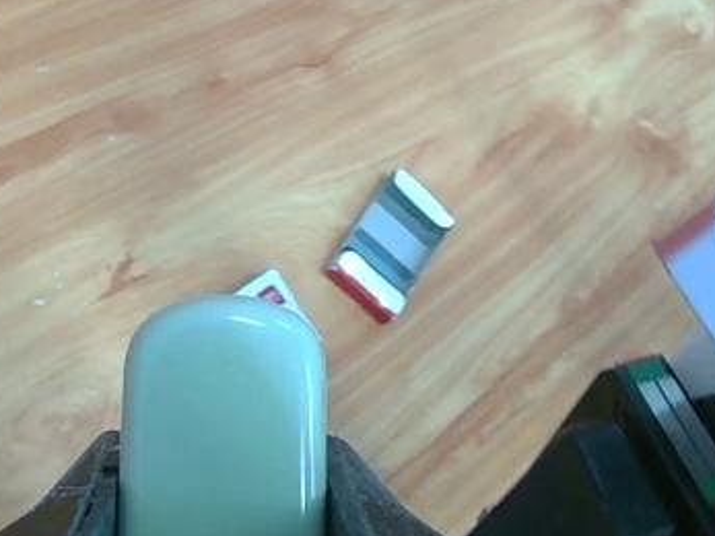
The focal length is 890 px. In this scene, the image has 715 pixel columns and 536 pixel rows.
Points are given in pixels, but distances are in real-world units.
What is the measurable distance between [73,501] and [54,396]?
0.236m

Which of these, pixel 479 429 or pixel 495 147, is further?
pixel 495 147

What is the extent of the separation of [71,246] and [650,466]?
0.260 meters

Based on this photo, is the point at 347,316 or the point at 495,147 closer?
the point at 347,316

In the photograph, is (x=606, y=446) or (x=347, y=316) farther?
(x=347, y=316)

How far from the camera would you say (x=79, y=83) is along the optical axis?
0.377m

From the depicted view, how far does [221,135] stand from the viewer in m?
0.408

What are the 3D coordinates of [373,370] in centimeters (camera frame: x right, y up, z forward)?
(0.6, -4.7, 40.7)

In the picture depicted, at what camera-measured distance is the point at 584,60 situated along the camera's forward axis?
56.7cm

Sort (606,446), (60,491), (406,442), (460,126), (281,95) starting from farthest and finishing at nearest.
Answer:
(460,126) → (281,95) → (406,442) → (606,446) → (60,491)

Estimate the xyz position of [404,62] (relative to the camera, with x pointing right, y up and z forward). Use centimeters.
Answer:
(2.3, 10.6, 48.6)

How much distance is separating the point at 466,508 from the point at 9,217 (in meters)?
0.237

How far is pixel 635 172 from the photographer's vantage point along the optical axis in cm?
55.6

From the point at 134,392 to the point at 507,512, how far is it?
0.267 feet

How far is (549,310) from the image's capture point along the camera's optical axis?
0.479 metres

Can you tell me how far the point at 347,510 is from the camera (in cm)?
10.8

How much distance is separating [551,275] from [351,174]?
126mm

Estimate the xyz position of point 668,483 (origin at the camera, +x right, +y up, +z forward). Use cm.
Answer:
(4.9, -3.5, 14.8)

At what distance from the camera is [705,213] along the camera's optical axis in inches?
4.69

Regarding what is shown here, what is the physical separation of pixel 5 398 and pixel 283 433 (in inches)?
9.29

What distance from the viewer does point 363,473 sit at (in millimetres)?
123

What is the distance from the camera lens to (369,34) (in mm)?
480

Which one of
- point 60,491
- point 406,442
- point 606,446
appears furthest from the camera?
point 406,442
